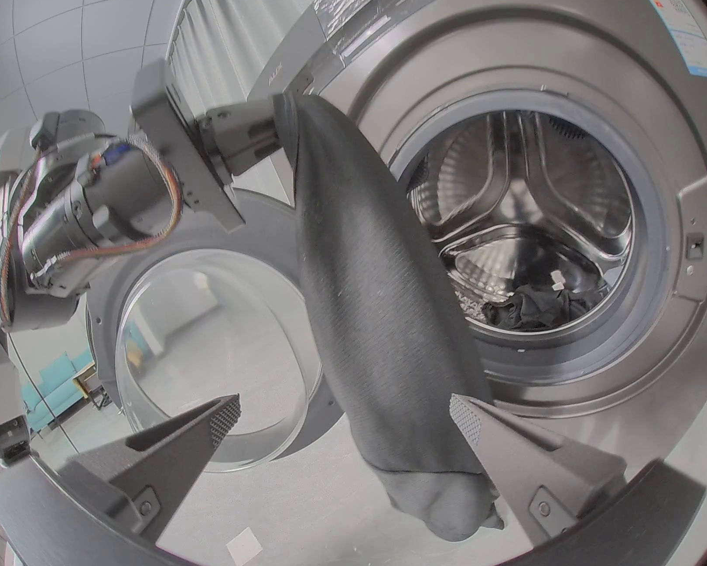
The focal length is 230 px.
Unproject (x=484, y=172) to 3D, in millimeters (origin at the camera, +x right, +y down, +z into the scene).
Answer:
(267, -223, 397)

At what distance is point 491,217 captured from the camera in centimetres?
42.9

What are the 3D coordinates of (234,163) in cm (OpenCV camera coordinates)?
(-6.7, -6.9, 11.1)

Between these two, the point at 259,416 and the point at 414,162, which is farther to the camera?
the point at 259,416

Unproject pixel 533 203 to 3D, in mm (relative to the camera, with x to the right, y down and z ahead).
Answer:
(349, -152, 360)

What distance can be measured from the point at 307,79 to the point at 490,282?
569 mm

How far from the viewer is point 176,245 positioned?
231 mm

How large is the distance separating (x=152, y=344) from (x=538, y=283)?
0.759m

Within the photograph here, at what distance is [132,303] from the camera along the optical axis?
0.692 feet

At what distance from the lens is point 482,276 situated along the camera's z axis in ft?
1.760

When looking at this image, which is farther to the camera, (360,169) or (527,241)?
(527,241)

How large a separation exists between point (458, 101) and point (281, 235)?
23.7 cm

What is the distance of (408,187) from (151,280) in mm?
350

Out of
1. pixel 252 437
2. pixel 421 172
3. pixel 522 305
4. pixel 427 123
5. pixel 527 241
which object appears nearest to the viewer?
pixel 427 123

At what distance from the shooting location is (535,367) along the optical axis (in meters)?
0.229

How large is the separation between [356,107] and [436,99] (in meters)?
0.088

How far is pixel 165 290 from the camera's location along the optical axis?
0.230 m

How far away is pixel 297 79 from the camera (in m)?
0.219

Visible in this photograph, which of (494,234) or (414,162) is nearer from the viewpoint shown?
(414,162)

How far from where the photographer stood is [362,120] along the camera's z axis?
0.224 m

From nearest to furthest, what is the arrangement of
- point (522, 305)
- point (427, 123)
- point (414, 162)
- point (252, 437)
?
point (427, 123)
point (414, 162)
point (252, 437)
point (522, 305)

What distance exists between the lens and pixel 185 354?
0.259 metres

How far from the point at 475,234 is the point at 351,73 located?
1.358 feet
